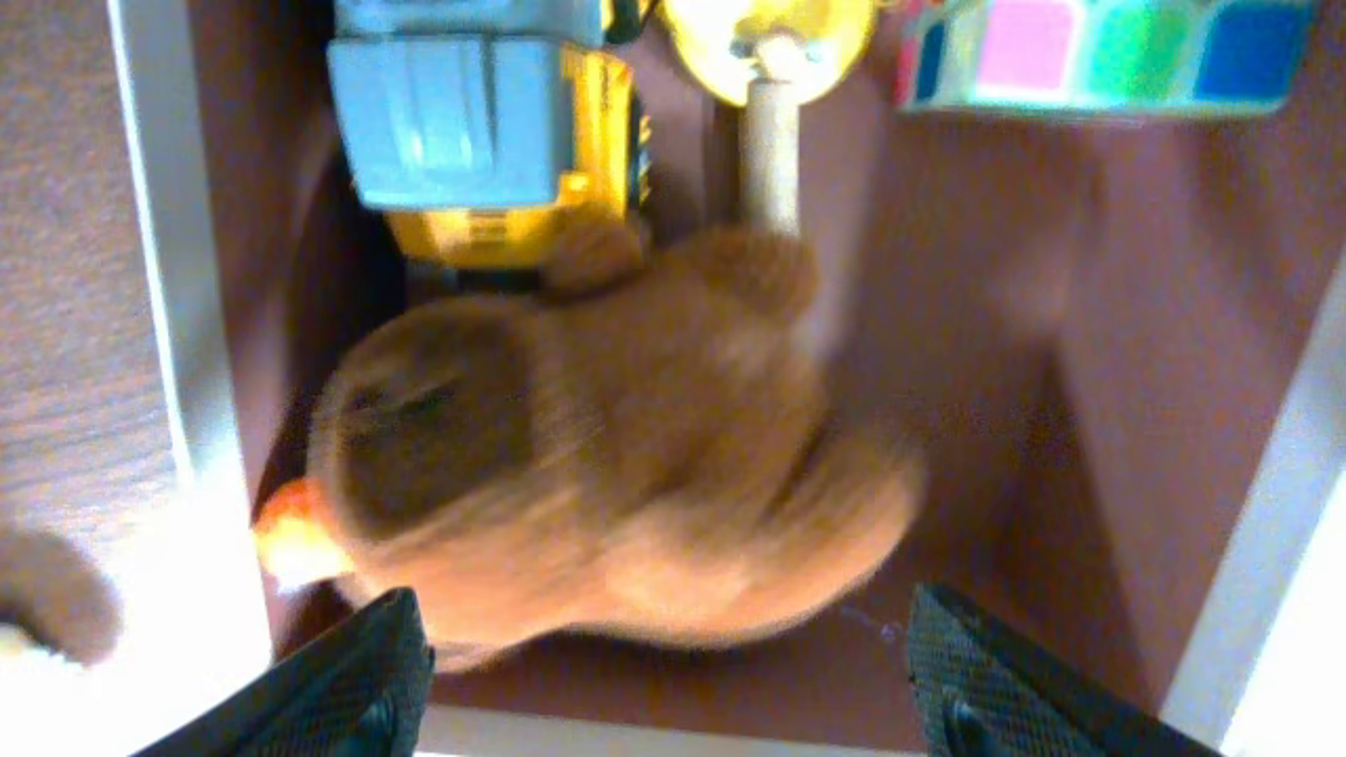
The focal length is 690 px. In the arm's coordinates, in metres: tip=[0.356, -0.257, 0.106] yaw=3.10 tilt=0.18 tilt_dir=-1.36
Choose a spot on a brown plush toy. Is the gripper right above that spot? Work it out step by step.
Brown plush toy: pixel (585, 472)
Where the gripper would land: (675, 538)
Gap right in the picture ≈ -0.015 m
Gap up in the picture ≈ 0.010 m
Picture right, in the arm's axes = (cos(yaw), sin(yaw)) = (cos(3.10), sin(3.10)) = (-0.999, 0.042)
Picture up, in the arm's axes = (-sin(yaw), cos(yaw)) = (-0.042, -0.999)
Move = gap right × picture right + gap up × picture up = -0.015 × (-0.999, 0.042) + 0.010 × (-0.042, -0.999) = (0.015, -0.011) m
Target = tip + move = (0.356, -0.257) + (0.015, -0.011) = (0.371, -0.268) m
Length of the move = √(0.015² + (-0.011)²) = 0.019 m
Lined up (within 0.02 m)? 0.019 < 0.02, so yes
